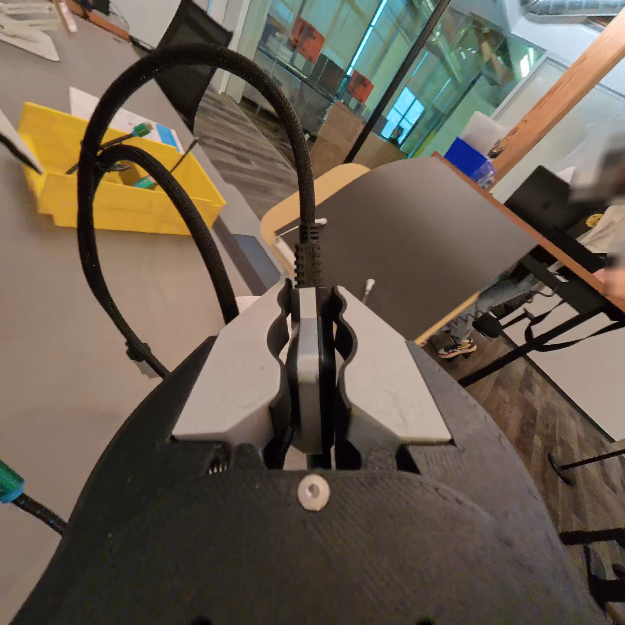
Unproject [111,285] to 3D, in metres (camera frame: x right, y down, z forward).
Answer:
(-0.325, -0.043, 0.424)

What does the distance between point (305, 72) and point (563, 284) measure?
17.492ft

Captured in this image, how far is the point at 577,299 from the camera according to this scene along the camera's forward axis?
3.805ft

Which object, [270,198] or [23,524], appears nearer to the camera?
[23,524]

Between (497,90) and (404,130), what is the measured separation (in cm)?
128.4

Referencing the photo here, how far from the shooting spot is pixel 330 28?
4308 millimetres

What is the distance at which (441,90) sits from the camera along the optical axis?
380.9cm

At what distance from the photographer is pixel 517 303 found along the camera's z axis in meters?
2.36

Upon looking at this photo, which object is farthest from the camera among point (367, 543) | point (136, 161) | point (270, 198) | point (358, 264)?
point (270, 198)

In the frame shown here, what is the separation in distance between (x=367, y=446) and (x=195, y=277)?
1.764 feet

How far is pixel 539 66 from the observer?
2.81 meters

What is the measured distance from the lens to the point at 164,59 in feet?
0.36

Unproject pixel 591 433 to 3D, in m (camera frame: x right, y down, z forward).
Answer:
(3.361, 1.458, 3.161)

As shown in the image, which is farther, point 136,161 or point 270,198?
point 270,198

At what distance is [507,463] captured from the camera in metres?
0.06

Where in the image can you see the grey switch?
[307, 368]

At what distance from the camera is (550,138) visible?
9.248ft

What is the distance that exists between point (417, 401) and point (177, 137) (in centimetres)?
119.7
